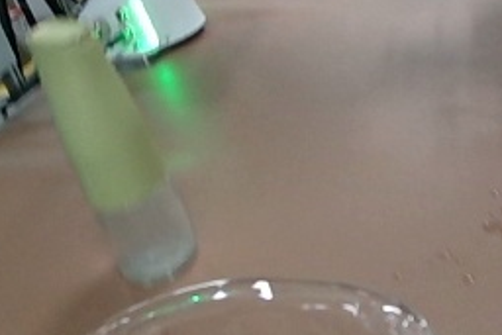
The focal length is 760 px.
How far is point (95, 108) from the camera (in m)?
0.593
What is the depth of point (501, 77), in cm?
84.0
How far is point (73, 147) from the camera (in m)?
0.603
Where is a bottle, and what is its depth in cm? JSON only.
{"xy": [102, 128], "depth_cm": 59.8}
